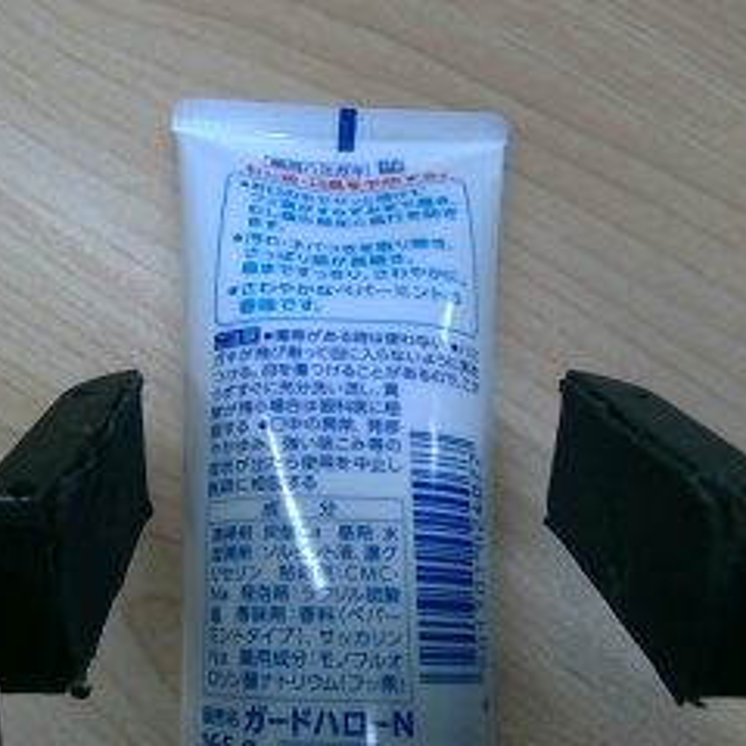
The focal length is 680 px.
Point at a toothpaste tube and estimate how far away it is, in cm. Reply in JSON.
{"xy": [340, 197], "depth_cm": 11.4}
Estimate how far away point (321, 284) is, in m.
0.103
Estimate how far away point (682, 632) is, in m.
0.070
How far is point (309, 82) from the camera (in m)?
0.136
